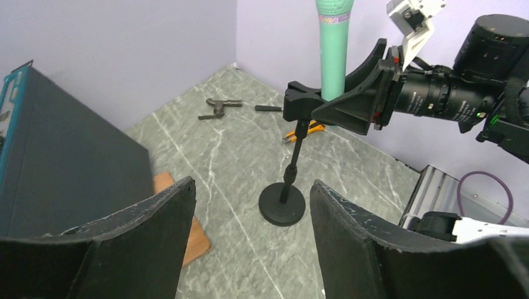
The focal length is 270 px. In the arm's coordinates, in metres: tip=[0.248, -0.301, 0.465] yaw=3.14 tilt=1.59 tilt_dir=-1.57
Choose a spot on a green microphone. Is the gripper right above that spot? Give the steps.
Green microphone: at (329, 32)
Going straight down, the gripper lands: below the image
Error right in the image ≈ 0.084 m
Error up in the image ≈ 0.225 m
Image right, in the arm's axes = (cos(yaw), sin(yaw)) = (cos(3.14), sin(3.14)) = (-1.000, 0.002)
Image up, in the arm's axes = (-sin(yaw), cos(yaw)) = (-0.002, -1.000)
Move = error right × image right + error up × image up = 0.084 × (-1.000, 0.002) + 0.225 × (-0.002, -1.000) = (-0.084, -0.225) m
Target = tip + move = (0.248, -0.301) + (-0.084, -0.225) = (0.164, -0.526) m
Distance to move = √((-0.084)² + (-0.225)²) = 0.240 m
Lined up (within 0.02 m)? 0.240 ≥ 0.02, so no
